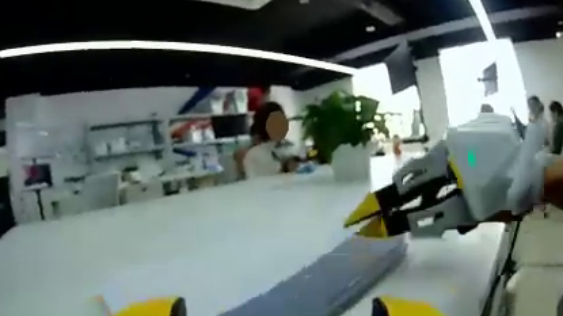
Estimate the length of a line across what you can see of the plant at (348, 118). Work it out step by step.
Real size ≈ 26.8 cm
Edge pixels: (307, 138), (377, 105)
Size in the image = √((377 − 307)² + (138 − 105)²) = 77 px
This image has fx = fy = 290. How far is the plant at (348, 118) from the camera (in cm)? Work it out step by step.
Depth = focal length × real size ÷ size in the image = 290 × 26.8 ÷ 77 = 100.9 cm
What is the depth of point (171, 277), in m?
0.291
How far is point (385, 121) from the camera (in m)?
0.952
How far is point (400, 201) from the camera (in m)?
0.246
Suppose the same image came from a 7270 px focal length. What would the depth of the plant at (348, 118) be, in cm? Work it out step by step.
Depth = focal length × real size ÷ size in the image = 7270 × 26.8 ÷ 77 = 2530.3 cm
